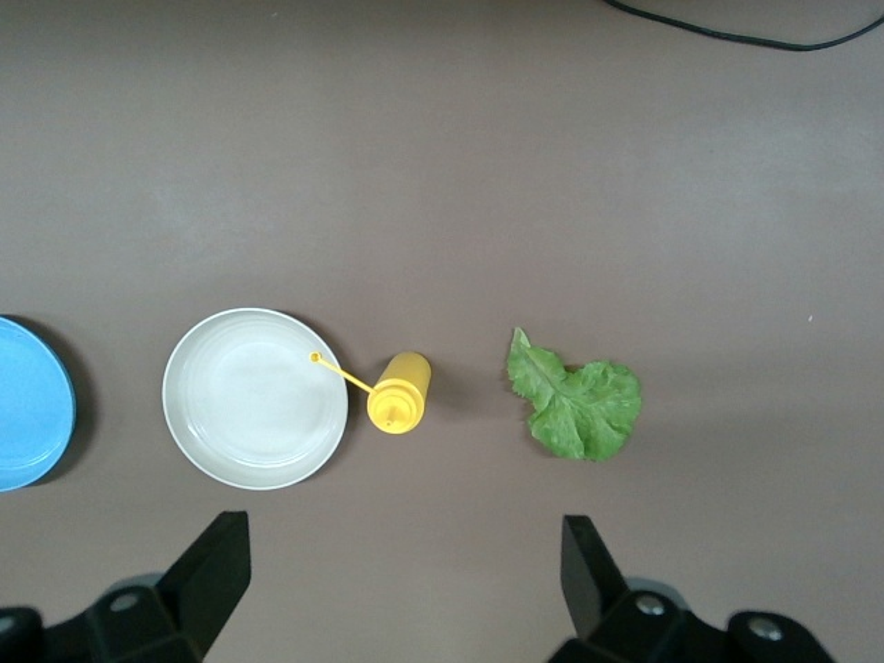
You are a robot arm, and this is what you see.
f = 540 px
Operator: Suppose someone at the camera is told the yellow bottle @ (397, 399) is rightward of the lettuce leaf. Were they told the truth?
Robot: no
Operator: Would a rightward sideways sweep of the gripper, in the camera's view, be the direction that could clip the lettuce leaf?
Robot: yes
